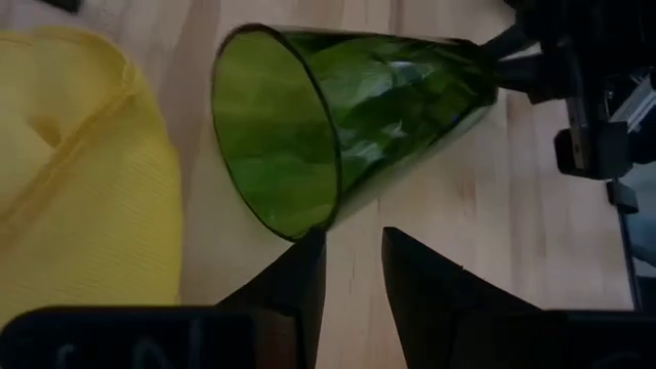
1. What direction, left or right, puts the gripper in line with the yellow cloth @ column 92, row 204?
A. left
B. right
A. left
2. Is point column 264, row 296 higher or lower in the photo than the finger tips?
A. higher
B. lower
B. lower
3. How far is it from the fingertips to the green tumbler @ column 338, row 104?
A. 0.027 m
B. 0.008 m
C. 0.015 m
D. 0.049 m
D. 0.049 m
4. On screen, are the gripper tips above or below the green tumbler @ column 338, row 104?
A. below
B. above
A. below
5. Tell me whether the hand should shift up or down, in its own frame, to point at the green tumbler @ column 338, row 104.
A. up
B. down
A. up
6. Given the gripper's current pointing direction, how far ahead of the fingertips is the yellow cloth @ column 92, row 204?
0.008 m
